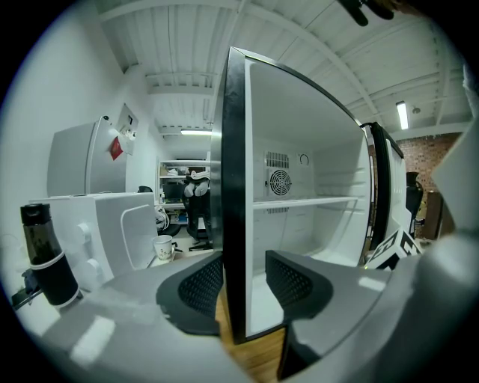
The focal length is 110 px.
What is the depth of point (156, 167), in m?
2.54
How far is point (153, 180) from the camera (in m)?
2.38
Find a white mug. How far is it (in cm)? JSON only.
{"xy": [165, 247], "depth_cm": 29.1}
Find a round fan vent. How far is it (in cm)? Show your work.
Location: (278, 182)
Edge pixels: (280, 170), (280, 195)
Size in the image = 195 − 170 = 25 px
Physical size ≈ 8.1 cm
Distance from the camera = focal length × physical size ÷ size in the image = 110 × 8.1 ÷ 25 = 35.6 cm
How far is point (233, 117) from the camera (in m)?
0.09
